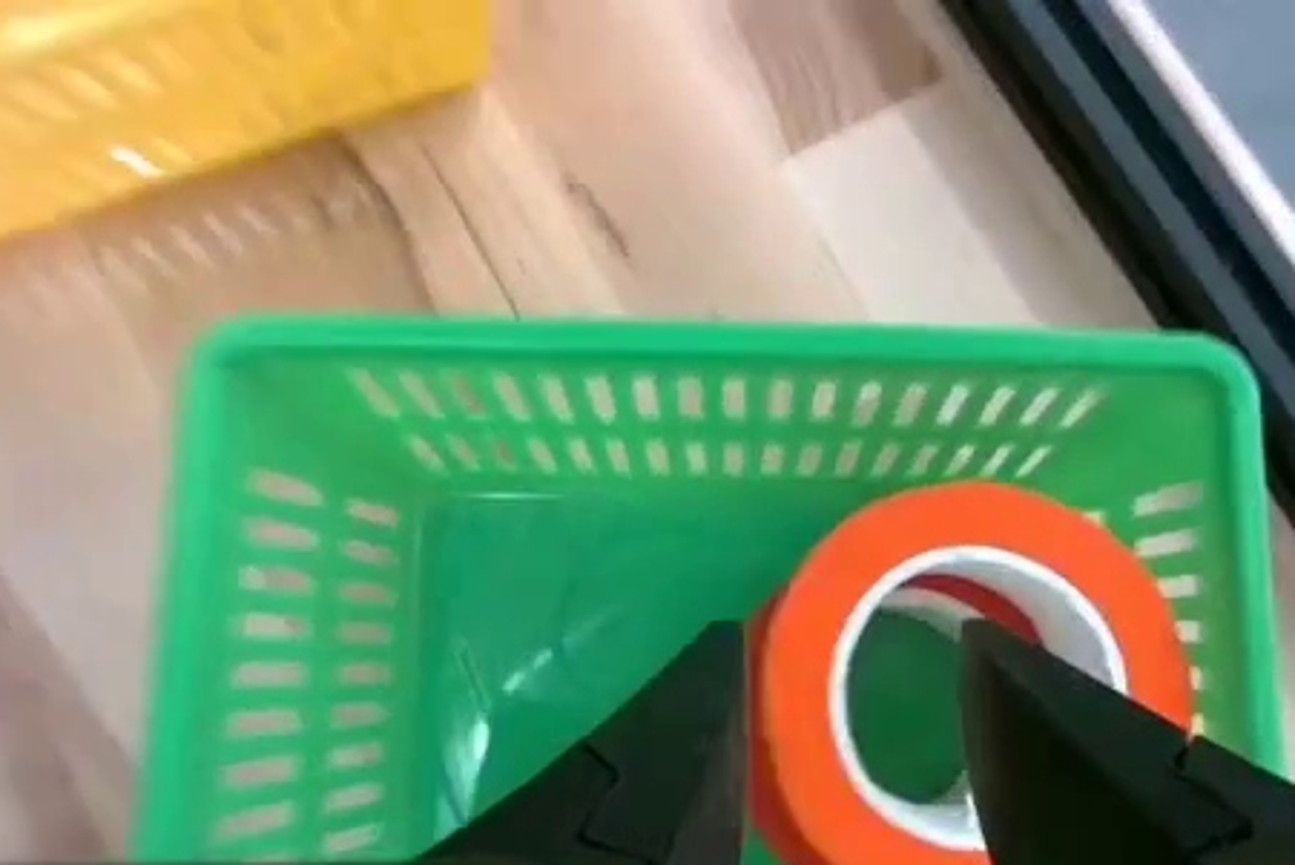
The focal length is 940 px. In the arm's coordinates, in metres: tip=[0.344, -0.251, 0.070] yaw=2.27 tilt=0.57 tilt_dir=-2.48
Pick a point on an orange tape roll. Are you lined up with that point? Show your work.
Orange tape roll: pixel (971, 596)
Spot straight below the gripper: (860, 678)
Gap right in the image ≈ 0.021 m
Gap up in the image ≈ 0.014 m
Image right, in the arm's axes = (cos(yaw), sin(yaw)) = (cos(2.27), sin(2.27)) = (-0.644, 0.765)
Image up, in the arm's axes = (-sin(yaw), cos(yaw)) = (-0.765, -0.644)
Move = gap right × image right + gap up × image up = 0.021 × (-0.644, 0.765) + 0.014 × (-0.765, -0.644) = (-0.024, 0.007) m
New position = tip + move = (0.344, -0.251) + (-0.024, 0.007) = (0.320, -0.244) m
Length of the move = √((-0.024)² + 0.007²) = 0.025 m
Lined up (within 0.02 m)? 0.025 ≥ 0.02, so no
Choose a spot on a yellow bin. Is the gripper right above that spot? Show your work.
Yellow bin: pixel (130, 84)
Spot straight below the gripper: (860, 678)
Gap right in the image ≈ -0.120 m
Gap up in the image ≈ 0.097 m
Image right, in the arm's axes = (cos(yaw), sin(yaw)) = (cos(2.27), sin(2.27)) = (-0.644, 0.765)
Image up, in the arm's axes = (-sin(yaw), cos(yaw)) = (-0.765, -0.644)
Move = gap right × image right + gap up × image up = -0.120 × (-0.644, 0.765) + 0.097 × (-0.765, -0.644) = (0.003, -0.154) m
New position = tip + move = (0.344, -0.251) + (0.003, -0.154) = (0.347, -0.405) m
Length of the move = √(0.003² + (-0.154)²) = 0.154 m
Lined up (within 0.02 m)? 0.154 ≥ 0.02, so no
